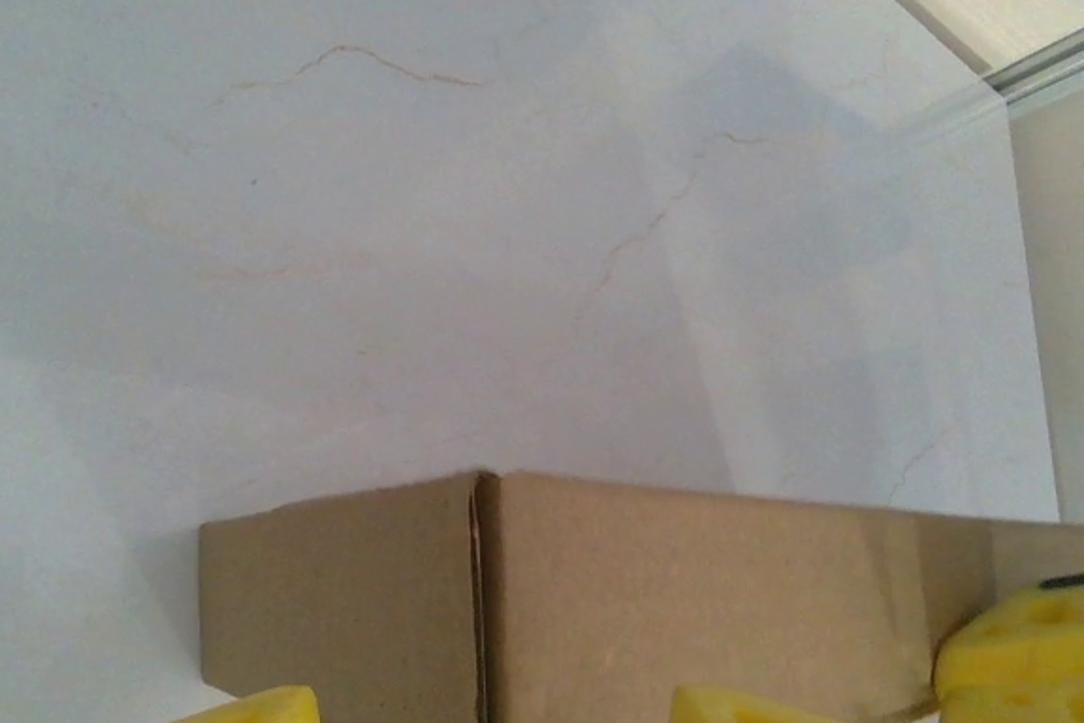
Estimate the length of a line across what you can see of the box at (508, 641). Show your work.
Real span ~ 20.9 cm
Opposite edges: (202, 641), (940, 641)
Span in the image = 940 - 202 = 738 px
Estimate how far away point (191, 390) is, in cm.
24.6
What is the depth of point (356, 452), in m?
0.276
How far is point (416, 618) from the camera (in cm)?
12.9
